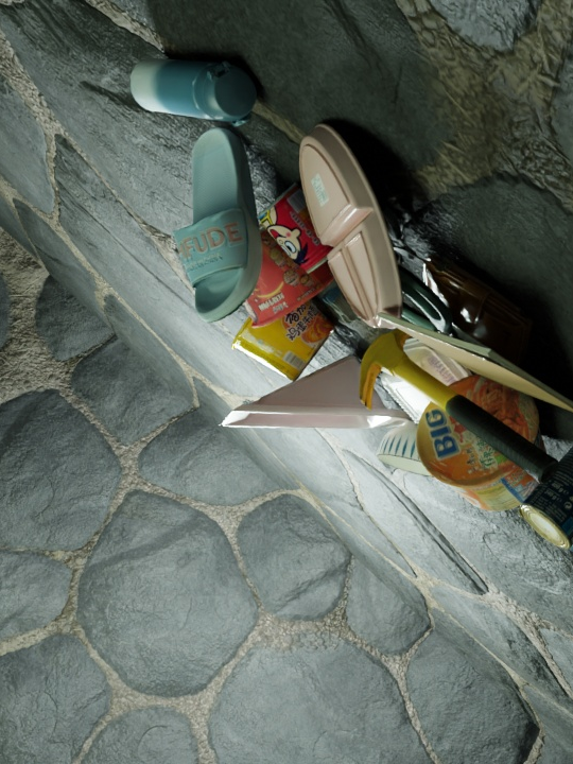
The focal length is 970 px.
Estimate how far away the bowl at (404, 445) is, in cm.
149.5
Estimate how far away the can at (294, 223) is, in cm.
119.5
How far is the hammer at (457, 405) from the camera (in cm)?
113.6
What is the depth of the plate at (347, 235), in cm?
104.0
